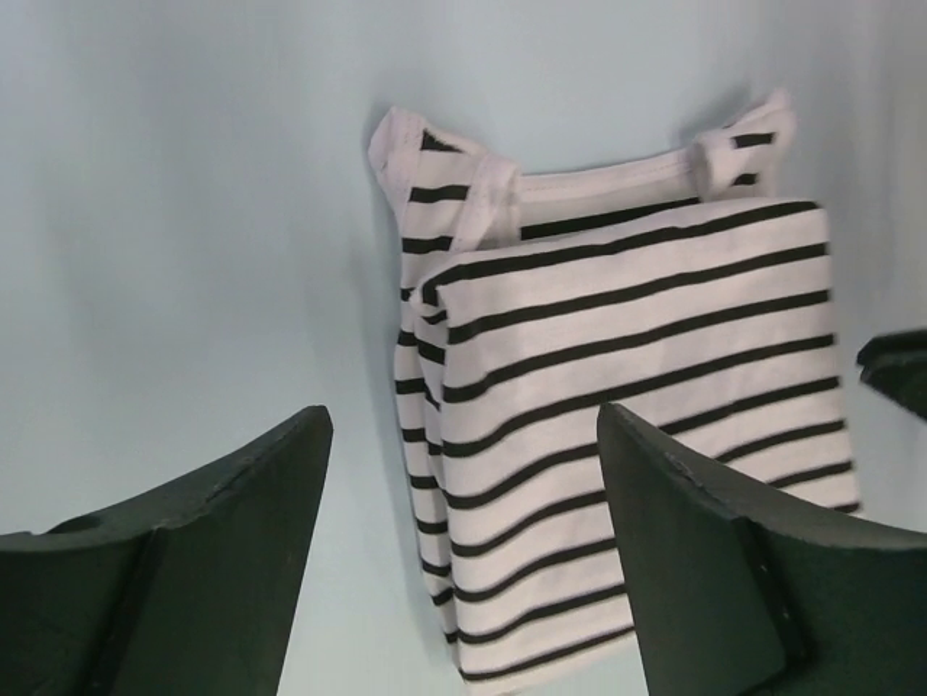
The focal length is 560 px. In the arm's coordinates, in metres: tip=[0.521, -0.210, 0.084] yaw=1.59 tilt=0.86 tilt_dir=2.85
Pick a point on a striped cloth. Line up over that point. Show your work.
Striped cloth: pixel (658, 286)
Where the gripper would land: (403, 389)
Error right in the picture ≈ 0.097 m
Error up in the picture ≈ 0.038 m
Picture right, in the arm's axes = (cos(yaw), sin(yaw)) = (cos(1.59), sin(1.59)) = (-0.019, 1.000)
Picture up, in the arm's axes = (-sin(yaw), cos(yaw)) = (-1.000, -0.019)
Move = error right × picture right + error up × picture up = 0.097 × (-0.019, 1.000) + 0.038 × (-1.000, -0.019) = (-0.040, 0.096) m
Target = tip + move = (0.521, -0.210) + (-0.040, 0.096) = (0.481, -0.114) m
Distance to move = √((-0.040)² + 0.096²) = 0.104 m
Lined up before moving (within 0.02 m)? 0.104 ≥ 0.02, so no
